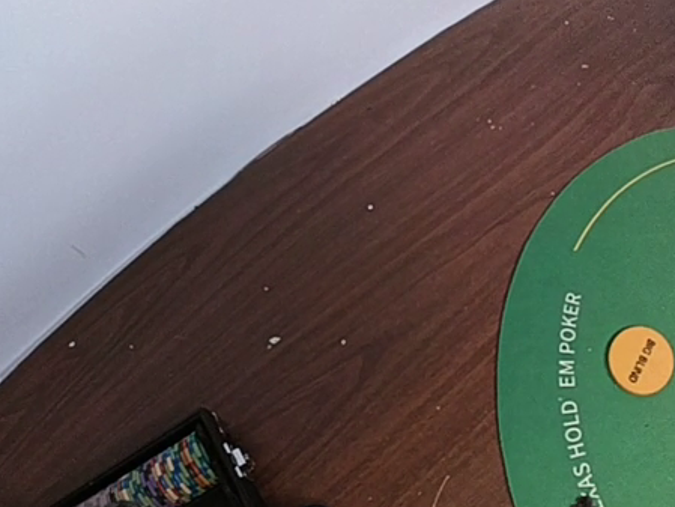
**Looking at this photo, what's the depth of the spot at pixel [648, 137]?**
15.5 inches

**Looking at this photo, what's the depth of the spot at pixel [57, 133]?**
14.5 inches

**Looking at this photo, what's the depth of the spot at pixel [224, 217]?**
18.4 inches

